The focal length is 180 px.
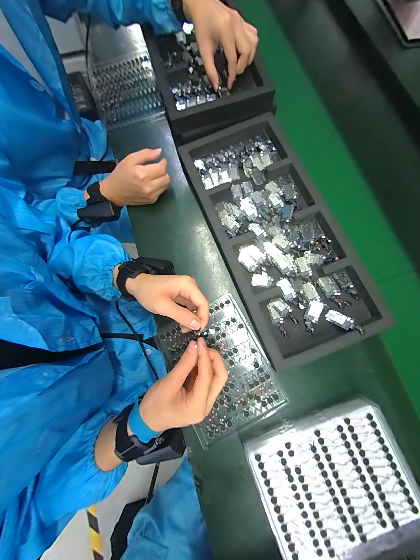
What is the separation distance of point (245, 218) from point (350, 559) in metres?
0.546

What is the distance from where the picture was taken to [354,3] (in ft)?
1.681

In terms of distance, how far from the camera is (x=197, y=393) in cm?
21.4

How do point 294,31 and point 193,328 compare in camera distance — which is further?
point 294,31

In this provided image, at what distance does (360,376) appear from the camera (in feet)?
1.043

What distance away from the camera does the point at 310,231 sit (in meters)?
0.353

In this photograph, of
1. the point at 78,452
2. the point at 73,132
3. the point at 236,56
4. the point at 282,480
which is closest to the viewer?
the point at 78,452

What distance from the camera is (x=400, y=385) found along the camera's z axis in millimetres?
311

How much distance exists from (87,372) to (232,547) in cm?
35.0

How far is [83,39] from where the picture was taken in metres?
0.664

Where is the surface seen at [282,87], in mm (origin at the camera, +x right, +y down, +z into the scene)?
(201, -532, 498)

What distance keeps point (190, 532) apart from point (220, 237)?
2.240 ft

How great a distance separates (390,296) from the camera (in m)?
0.365

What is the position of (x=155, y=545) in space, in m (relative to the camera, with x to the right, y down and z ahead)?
(-0.130, 0.626, 0.426)

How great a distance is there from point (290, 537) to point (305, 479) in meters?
0.078

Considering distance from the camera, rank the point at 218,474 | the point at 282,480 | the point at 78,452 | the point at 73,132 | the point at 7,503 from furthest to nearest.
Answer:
1. the point at 73,132
2. the point at 218,474
3. the point at 282,480
4. the point at 78,452
5. the point at 7,503

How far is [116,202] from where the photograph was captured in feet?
1.269

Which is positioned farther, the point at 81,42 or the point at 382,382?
the point at 81,42

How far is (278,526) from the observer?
0.859 ft

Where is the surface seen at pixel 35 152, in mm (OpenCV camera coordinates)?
(-357, -261, 368)

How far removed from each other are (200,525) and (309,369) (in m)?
0.475

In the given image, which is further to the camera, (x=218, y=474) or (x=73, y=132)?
(x=73, y=132)
